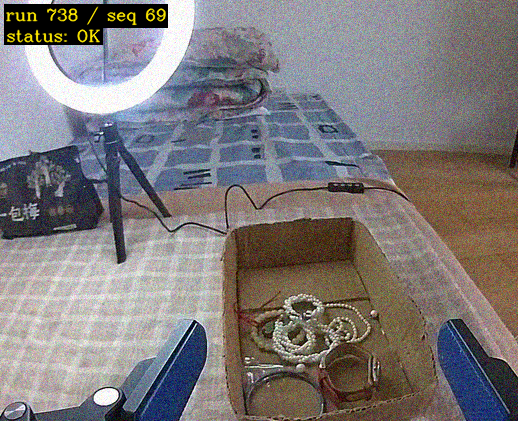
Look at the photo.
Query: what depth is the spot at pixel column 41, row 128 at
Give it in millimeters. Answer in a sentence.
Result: The spot at pixel column 41, row 128 has a depth from the camera of 993 mm.
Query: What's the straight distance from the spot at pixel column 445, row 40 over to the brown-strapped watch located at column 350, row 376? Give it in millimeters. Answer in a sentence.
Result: The brown-strapped watch located at column 350, row 376 lies at a distance from the spot at pixel column 445, row 40 of about 1797 mm.
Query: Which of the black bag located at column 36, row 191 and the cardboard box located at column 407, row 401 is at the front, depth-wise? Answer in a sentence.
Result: Between the black bag located at column 36, row 191 and the cardboard box located at column 407, row 401, the one closer to the camera is the cardboard box.
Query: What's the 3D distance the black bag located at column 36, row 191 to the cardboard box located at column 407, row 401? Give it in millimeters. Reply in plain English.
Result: Straight-line distance, the black bag located at column 36, row 191 to the cardboard box located at column 407, row 401: 638 mm.
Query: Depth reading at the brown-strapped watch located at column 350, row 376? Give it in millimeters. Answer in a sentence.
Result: The range from the camera to the brown-strapped watch located at column 350, row 376 is 299 mm.
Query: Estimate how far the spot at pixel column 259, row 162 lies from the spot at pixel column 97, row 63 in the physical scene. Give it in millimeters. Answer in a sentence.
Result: The actual distance between the spot at pixel column 97, row 63 and the spot at pixel column 259, row 162 is close to 733 mm.
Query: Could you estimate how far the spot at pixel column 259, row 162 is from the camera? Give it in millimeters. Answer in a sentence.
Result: The distance from the camera to the spot at pixel column 259, row 162 is 848 mm.
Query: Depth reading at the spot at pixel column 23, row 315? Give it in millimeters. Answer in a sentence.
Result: The spot at pixel column 23, row 315 has a depth from the camera of 396 mm.
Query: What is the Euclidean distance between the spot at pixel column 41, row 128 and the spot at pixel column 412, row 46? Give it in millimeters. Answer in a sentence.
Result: The real-world distance between the spot at pixel column 41, row 128 and the spot at pixel column 412, row 46 is approximately 1656 mm.
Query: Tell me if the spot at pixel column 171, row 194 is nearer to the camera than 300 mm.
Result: no
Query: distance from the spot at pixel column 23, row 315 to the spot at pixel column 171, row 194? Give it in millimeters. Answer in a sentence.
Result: The distance from the spot at pixel column 23, row 315 to the spot at pixel column 171, row 194 is 362 mm.
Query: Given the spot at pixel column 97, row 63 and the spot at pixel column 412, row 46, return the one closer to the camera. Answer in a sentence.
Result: Checking the spot at pixel column 97, row 63 against the spot at pixel column 412, row 46, the one with less depth is the spot at pixel column 97, row 63.
